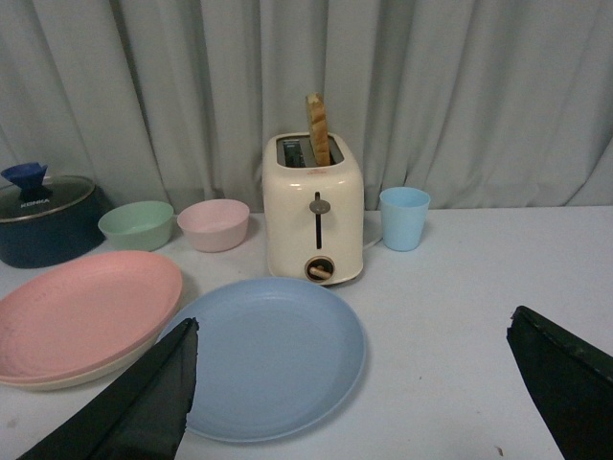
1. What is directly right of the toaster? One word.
Cup
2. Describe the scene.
A white table in front of a pale grey curtain holds a pink plate, a blue plate, a green bowl, a pink bowl and a light blue cup. A cream toaster with a slice of bread sticking out stands at the back, and a dark blue pot with a lid is at the left edge. Two dark gripper fingers show at the lower left and lower right.
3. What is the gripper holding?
Nothing
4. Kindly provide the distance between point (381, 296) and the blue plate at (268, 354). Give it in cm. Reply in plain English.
I get 17.4 cm.
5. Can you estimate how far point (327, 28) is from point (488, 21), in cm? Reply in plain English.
I get 22.6 cm.
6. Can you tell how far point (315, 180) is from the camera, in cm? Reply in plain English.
45.1 cm.
